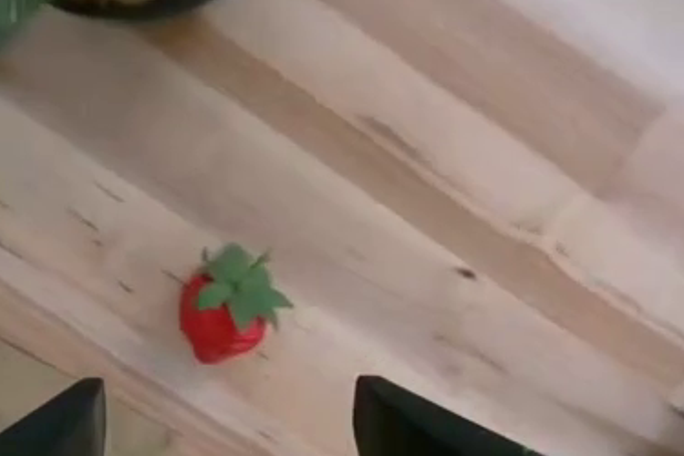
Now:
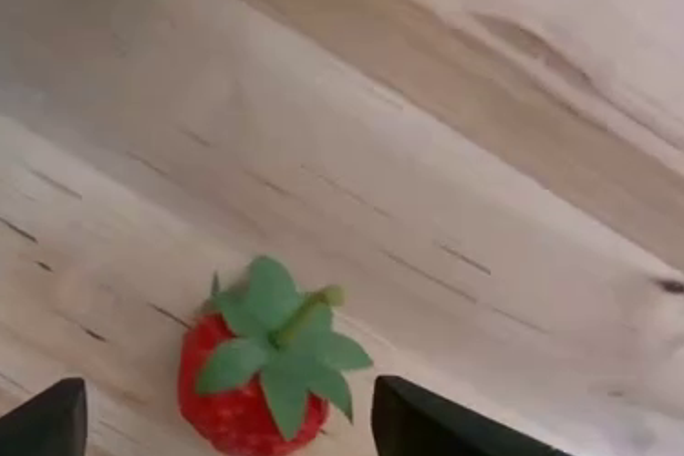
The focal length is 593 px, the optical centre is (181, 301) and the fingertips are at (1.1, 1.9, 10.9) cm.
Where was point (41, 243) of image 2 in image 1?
[98, 230]
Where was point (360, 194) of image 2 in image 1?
[289, 208]
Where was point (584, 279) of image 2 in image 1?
[416, 266]
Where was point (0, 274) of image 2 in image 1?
[71, 248]
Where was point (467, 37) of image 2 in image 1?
[351, 126]
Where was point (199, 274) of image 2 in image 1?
[194, 251]
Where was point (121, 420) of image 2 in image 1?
[139, 345]
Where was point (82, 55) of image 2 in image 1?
[133, 120]
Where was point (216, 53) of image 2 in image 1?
[208, 124]
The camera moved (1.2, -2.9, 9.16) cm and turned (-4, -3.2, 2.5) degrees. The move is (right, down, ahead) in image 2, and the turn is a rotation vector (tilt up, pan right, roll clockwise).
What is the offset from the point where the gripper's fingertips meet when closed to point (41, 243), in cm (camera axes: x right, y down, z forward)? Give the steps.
Same point in image 1: (98, 230)
Lens distortion: small
With the camera's turn undone = (98, 230) rotated by (4, 3.2, -2.5) degrees = (127, 191)
Shift in x = 127 - 41 = 86 px
Pixels from centre = 127 - 181 = -54 px
Depth = (focal length * move right - pixels from centre * move ahead) / shift = (593 * 1.2 - (-54) * 9.16) / 86 = (711.6 - (-494.64)) / 86 = 1206.24 / 86 = 14.0 cm
Right of the camera = (x - centre x) * depth / focal length = (41 - 181) * 14.0 / 593 = -3.3 cm
Down from the camera = (y - centre y) * depth / focal length = (243 - 301) * 14.0 / 593 = -1.4 cm
From the fingertips = (right, down, depth) - fingertips = (-3.3, -1.4, 14.0) - (1.1, 1.9, 10.9) = (-4.4, -3.3, 3.1) cm
Would closing now pinch that exact spot? no
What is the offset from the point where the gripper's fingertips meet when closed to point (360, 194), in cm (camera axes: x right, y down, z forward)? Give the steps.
Same point in image 1: (289, 208)
Lens distortion: small
With the camera's turn undone = (289, 208) rotated by (4, 3.2, -2.5) degrees = (320, 158)
Shift in x = 320 - 360 = -40 px
Pixels from centre = 320 - 181 = 139 px
Depth = (focal length * move right - pixels from centre * move ahead) / shift = (593 * 1.2 - 139 * 9.16) / (-40) = (711.6 - 1273.24) / (-40) = -561.64 / (-40) = 14.0 cm
Right of the camera = (x - centre x) * depth / focal length = (360 - 181) * 14.0 / 593 = 4.2 cm
Down from the camera = (y - centre y) * depth / focal length = (194 - 301) * 14.0 / 593 = -2.5 cm
From the fingertips = (right, down, depth) - fingertips = (4.2, -2.5, 14.0) - (1.1, 1.9, 10.9) = (3.1, -4.4, 3.1) cm
Would closing now pinch that exact spot? no
